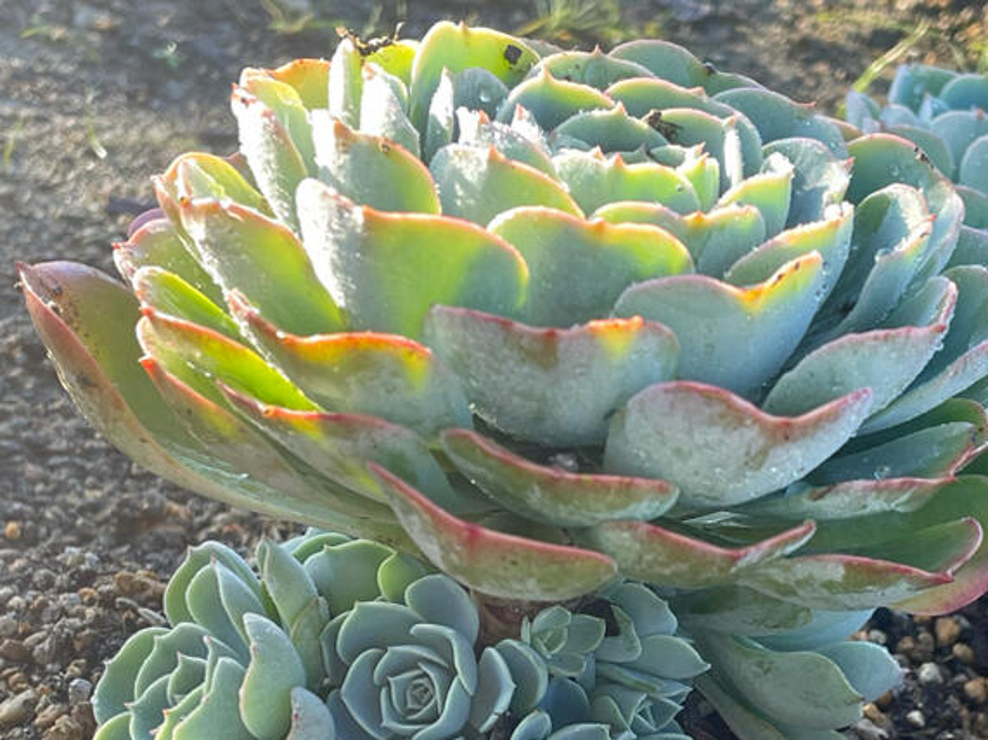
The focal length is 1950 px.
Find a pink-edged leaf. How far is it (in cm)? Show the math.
Pixel: (725, 440)
Edges: (608, 443), (853, 433)
Span in the image = √((853 − 608)² + (443 − 433)²) = 245 px
Real span ≈ 4.4 cm
Depth = focal length × real span ÷ span in the image = 1950 × 4.4 ÷ 245 = 35.0 cm
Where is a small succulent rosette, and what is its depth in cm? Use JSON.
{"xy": [220, 720], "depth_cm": 41.6}
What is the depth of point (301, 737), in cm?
41.1
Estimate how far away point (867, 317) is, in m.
0.384
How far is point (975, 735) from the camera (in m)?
0.537
